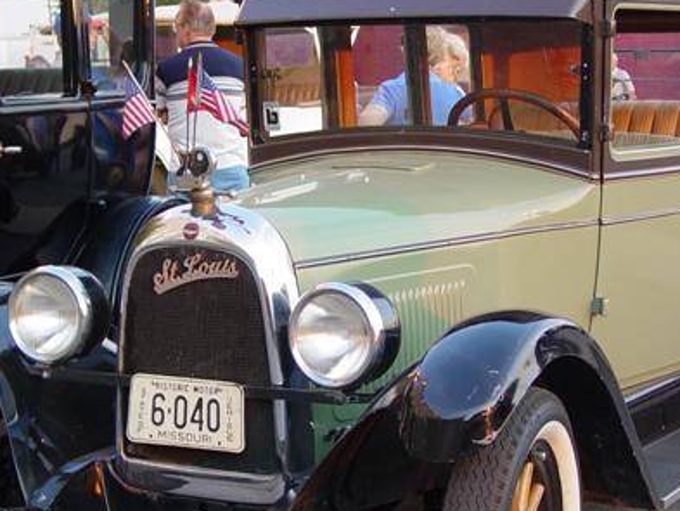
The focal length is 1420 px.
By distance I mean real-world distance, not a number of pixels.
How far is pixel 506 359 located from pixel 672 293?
165 centimetres

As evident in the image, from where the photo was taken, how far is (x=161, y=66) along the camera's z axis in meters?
7.25

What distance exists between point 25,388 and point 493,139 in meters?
1.60

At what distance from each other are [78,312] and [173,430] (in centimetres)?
41

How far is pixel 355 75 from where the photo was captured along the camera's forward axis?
15.3 ft

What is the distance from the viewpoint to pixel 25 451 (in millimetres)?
3813

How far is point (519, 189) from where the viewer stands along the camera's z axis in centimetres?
419

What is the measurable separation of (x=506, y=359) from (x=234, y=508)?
0.81 meters

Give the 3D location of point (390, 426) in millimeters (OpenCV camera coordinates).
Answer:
(118, 403, 3331)

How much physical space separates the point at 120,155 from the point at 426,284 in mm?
2834

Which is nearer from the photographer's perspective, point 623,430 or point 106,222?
point 623,430

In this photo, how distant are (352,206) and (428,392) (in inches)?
35.2

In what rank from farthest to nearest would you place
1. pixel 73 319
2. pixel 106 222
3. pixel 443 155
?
1. pixel 106 222
2. pixel 443 155
3. pixel 73 319

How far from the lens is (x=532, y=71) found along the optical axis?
4.36 m

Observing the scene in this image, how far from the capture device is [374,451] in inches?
135

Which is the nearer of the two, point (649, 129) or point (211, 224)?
point (211, 224)

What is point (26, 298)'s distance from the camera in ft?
12.4

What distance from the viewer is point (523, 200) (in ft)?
13.5

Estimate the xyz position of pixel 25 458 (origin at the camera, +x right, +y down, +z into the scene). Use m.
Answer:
(-0.84, 0.54, 3.81)

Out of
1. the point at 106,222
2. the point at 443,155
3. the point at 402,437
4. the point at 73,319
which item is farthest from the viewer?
the point at 106,222

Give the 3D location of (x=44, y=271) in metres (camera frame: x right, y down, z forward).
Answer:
(-0.78, 0.04, 3.74)

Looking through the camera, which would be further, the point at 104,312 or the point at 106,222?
the point at 106,222

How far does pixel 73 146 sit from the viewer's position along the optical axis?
6.05 meters
